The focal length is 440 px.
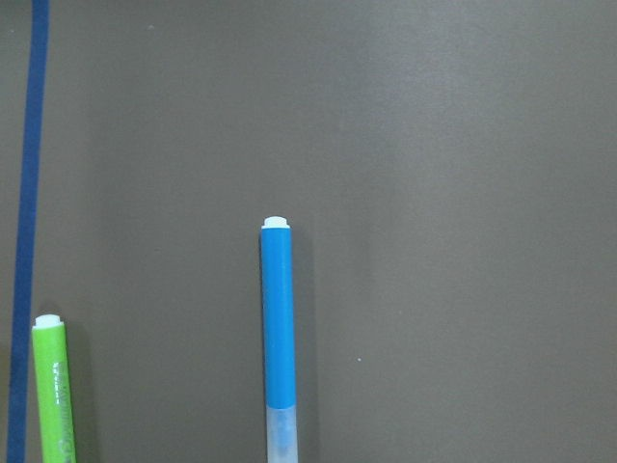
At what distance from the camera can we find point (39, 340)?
0.229m

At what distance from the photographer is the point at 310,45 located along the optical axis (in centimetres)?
25.2

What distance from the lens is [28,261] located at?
0.247 metres

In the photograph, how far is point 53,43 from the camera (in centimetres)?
25.6

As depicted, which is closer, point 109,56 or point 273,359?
point 273,359

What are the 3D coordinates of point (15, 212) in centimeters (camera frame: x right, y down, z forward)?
(-16.5, -1.0, 24.9)

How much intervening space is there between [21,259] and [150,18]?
0.155m

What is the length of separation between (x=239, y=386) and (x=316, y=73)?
17.8 centimetres

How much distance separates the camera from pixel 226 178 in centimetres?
24.8

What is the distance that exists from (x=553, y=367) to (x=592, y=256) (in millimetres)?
64

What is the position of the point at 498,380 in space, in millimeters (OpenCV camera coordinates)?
(101, 80, 237)

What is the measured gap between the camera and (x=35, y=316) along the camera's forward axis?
24.5 centimetres

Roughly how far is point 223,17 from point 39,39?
0.108 meters

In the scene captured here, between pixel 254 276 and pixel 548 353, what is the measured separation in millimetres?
163

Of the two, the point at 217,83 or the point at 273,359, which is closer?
the point at 273,359

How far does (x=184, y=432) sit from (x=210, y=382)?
0.030 metres

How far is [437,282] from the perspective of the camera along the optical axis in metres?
0.241

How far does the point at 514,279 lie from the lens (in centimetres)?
24.0

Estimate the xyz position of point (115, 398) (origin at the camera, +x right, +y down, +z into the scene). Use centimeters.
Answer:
(-10.5, 9.2, 24.0)

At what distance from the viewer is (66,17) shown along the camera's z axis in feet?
0.842
